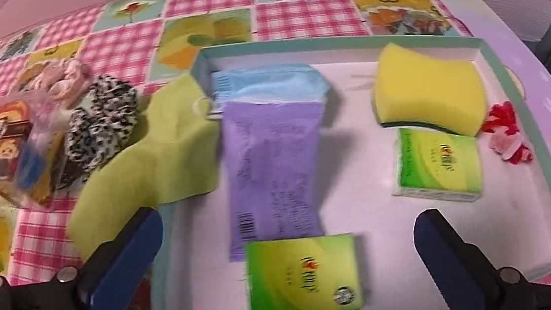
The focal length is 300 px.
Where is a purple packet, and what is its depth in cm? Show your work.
Pixel: (273, 168)
Edges: (228, 181), (314, 182)
Size in pixels = √((314 − 228)² + (182 − 181)²) = 86 px
Real size ≈ 5.4 cm
Distance from the camera = focal length × real size / size in pixels = 300 × 5.4 / 86 = 18.8 cm
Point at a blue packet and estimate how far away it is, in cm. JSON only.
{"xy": [268, 82], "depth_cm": 23.7}
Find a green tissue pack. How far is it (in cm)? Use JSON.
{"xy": [305, 274], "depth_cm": 15.3}
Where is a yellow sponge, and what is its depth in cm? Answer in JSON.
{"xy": [428, 87], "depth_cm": 21.8}
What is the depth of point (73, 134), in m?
0.196
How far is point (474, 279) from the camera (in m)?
0.062
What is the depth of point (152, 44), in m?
0.331
